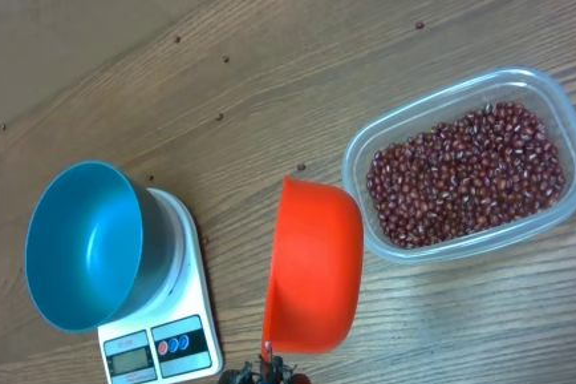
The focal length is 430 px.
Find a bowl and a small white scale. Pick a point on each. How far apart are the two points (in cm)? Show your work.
Bowl: at (523, 85), depth ≈ 29.8 cm
Small white scale: at (159, 350), depth ≈ 46.0 cm
Gap in the image plane ≈ 37.3 cm
Depth gap = 46.0 − 29.8 = 16.2 cm
Distance = √(gap in the image plane² + depth gap²) = √(37.3² + 16.2²) = 40.7 cm
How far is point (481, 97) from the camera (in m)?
0.317
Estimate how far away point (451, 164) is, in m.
0.329
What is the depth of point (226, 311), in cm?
45.2
